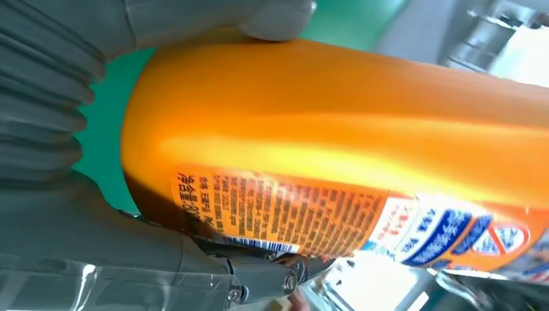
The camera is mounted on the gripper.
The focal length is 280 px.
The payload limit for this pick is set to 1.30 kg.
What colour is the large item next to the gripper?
Mostly orange

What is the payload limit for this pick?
The payload limit for this pick is 1.30 kg.

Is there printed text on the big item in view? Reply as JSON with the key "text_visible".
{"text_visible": true}

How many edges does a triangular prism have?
A triangular prism has nine edges.

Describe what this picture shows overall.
A large, shiny container lies sideways across the view, with printed text, a barcode and a blue and white label along its lower side. Dark grey gripper parts, one of them ribbed, surround its left end. The background has a green area and some blurred grey and white shapes.

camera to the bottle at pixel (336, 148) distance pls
Maybe 7.4 centimeters.

